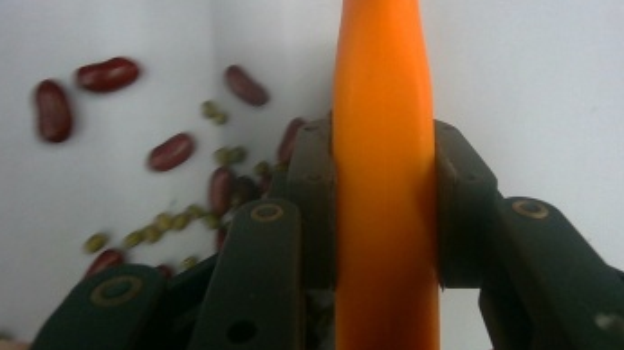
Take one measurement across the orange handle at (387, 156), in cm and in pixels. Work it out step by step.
True size ≈ 1.9 cm
Opposite edges: (334, 157), (433, 156)
Size in pixels = √((433 − 334)² + (157 − 156)²) = 99 px
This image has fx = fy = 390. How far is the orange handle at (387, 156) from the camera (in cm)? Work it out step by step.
Distance = focal length × true size / size in pixels = 390 × 1.9 / 99 = 7.5 cm
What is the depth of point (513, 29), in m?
0.190
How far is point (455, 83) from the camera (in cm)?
17.2
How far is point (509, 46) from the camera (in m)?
0.189
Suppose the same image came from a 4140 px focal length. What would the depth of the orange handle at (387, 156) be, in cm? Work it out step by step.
Distance = focal length × true size / size in pixels = 4140 × 1.9 / 99 = 79.5 cm
